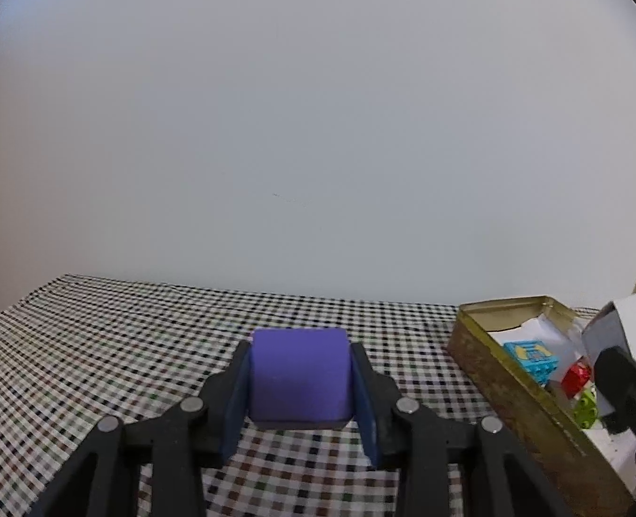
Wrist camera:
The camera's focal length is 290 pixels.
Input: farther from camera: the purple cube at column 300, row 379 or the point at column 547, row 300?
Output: Between the purple cube at column 300, row 379 and the point at column 547, row 300, the more distant from the lens is the point at column 547, row 300.
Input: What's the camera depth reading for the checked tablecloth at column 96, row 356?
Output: The image puts the checked tablecloth at column 96, row 356 at a depth of 228 mm.
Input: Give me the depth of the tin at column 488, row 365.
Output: The tin at column 488, row 365 is at a depth of 206 mm.
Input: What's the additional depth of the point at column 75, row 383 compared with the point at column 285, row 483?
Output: The distance from the camera to the point at column 75, row 383 exceeds that to the point at column 285, row 483 by 40 mm.
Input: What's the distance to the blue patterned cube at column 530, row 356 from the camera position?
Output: The distance between the camera and the blue patterned cube at column 530, row 356 comes out to 200 mm.
